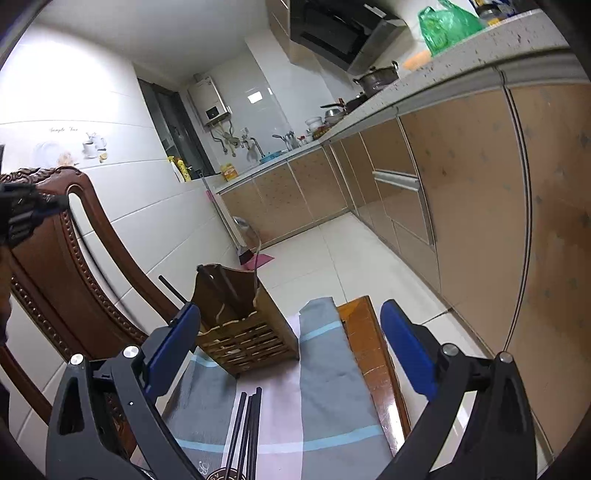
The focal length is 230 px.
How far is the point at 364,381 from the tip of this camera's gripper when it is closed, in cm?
21.7

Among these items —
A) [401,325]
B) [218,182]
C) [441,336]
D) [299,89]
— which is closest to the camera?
[401,325]

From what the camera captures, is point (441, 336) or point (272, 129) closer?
point (441, 336)

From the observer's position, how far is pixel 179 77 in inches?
78.54

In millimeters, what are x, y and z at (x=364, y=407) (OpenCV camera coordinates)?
(88, 204, 212)

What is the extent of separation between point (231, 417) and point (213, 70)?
3.14 meters

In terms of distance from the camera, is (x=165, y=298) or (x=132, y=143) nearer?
(x=165, y=298)

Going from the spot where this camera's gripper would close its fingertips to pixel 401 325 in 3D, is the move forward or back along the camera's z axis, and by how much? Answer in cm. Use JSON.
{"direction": "back", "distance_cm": 4.4}

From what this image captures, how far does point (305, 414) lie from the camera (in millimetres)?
242

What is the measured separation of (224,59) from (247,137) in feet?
3.73

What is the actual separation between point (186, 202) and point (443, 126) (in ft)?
5.31

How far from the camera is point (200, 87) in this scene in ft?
6.99

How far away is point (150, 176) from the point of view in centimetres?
119.9

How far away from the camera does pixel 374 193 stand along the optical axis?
1.13 meters

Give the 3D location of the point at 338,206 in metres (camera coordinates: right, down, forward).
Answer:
(0.474, -0.337, 2.264)

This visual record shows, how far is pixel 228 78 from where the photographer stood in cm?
216.9

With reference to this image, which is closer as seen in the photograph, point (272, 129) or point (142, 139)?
point (142, 139)

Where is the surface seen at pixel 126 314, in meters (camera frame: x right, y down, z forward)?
(-0.675, 0.303, 0.711)

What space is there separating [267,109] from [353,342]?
2.65 meters

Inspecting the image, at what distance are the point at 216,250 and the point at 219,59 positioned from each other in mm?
2320

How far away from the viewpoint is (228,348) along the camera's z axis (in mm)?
338

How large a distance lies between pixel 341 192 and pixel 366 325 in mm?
1980

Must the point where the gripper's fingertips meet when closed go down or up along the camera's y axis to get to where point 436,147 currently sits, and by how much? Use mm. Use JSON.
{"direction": "up", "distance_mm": 261}

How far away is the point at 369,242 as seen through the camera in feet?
5.04

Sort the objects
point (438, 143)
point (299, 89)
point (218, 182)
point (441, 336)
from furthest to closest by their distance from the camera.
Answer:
1. point (218, 182)
2. point (299, 89)
3. point (441, 336)
4. point (438, 143)

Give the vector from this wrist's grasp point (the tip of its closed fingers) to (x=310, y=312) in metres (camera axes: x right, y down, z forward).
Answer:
(0.037, 0.110, 0.315)

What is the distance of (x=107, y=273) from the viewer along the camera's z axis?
695 millimetres
